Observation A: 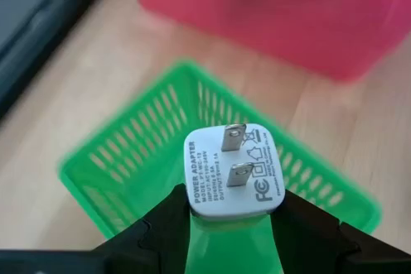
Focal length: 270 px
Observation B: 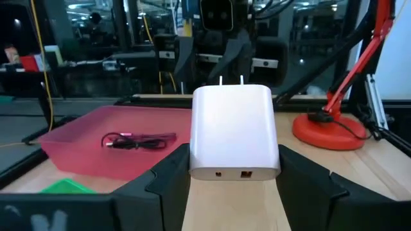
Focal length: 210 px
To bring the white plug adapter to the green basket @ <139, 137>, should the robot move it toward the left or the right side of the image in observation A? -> left
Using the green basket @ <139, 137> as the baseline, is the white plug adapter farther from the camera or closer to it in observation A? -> closer
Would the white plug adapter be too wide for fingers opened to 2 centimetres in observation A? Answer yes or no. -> yes
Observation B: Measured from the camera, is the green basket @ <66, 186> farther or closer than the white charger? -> farther
